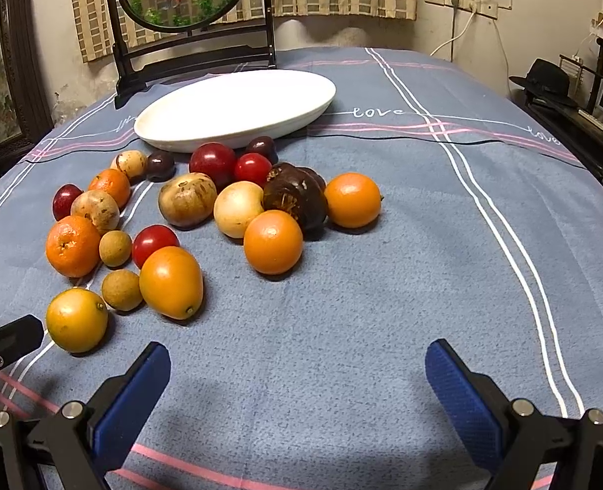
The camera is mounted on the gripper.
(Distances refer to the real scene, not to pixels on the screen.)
- Straight-line distance, point (414, 255) to point (315, 380)?
- That's roughly 102 mm.
- how far away is point (126, 64) from the camera in this shot
- I'd say 534 mm.
- what is distance of point (513, 326) to the camera
- Roughly 140 mm from the viewpoint.
- For this image, determine the depth of point (315, 380).
- 131 mm or so.
- If I'm looking through this camera, how far away is point (230, 69)?
- Point (230, 69) sits about 609 mm away.
- Nearer to camera: point (521, 323), or point (414, 255)?
- Point (521, 323), by the look of it.
- How far back from the lens is point (282, 30)?
- Maybe 1016 mm.
